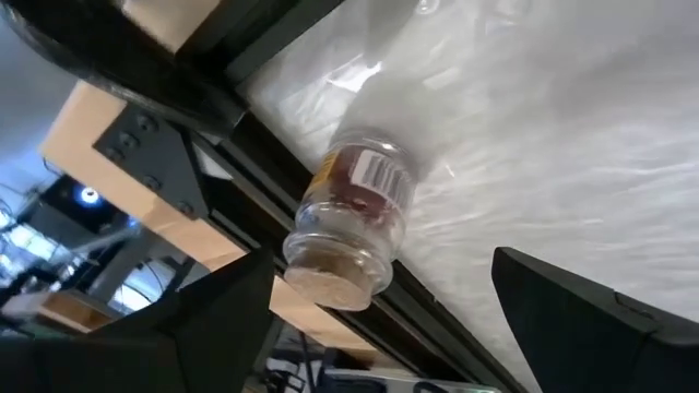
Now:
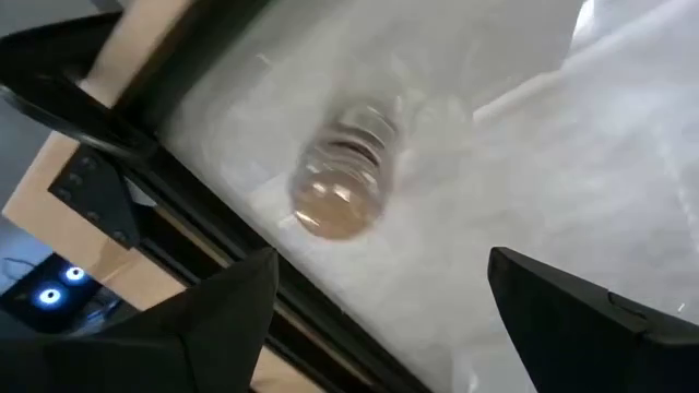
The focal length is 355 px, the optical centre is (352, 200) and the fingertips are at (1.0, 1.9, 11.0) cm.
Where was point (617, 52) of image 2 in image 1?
out of view
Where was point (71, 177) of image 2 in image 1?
[122, 137]
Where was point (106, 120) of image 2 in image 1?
[169, 73]
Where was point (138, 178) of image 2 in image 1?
[211, 148]
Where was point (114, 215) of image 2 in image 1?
[176, 184]
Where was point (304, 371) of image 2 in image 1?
[377, 344]
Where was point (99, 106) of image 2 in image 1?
[158, 49]
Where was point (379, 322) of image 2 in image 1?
[473, 310]
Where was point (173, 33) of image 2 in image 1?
out of view
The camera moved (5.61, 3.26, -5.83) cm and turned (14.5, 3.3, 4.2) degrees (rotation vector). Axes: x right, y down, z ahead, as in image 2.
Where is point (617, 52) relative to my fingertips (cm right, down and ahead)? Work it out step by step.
Same point in image 1: out of view, so can't triangulate
Depth by eye ~ 14.0 cm
Right of the camera ~ 10.6 cm
Down from the camera ~ -5.9 cm
From the fingertips = (right, down, depth) - fingertips = (10.6, -5.9, 14.0) - (1.0, 1.9, 11.0) = (9.6, -7.8, 3.0) cm
Between the fingers? no
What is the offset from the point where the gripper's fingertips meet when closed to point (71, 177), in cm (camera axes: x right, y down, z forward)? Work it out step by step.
Same point in image 1: (122, 137)
Lens distortion: small
Without the rotation = (122, 137) rotated by (-14.5, -3.3, -4.2) degrees = (93, 245)
Disparity in y = 245 - 177 = 68 px
Pixels from centre = 245 - 200 = 45 px
Depth = (focal length * move down - pixels from centre * move ahead) / disparity = (355 * 3.26 - 45 * (-5.83)) / 68 = (1157.3 - (-262.35)) / 68 = 1419.65 / 68 = 20.9 cm
Right of the camera ~ -16.8 cm
Down from the camera ~ -1.4 cm
From the fingertips = (right, down, depth) - fingertips = (-16.8, -1.4, 20.9) - (1.0, 1.9, 11.0) = (-17.8, -3.3, 9.9) cm
Between the fingers? no
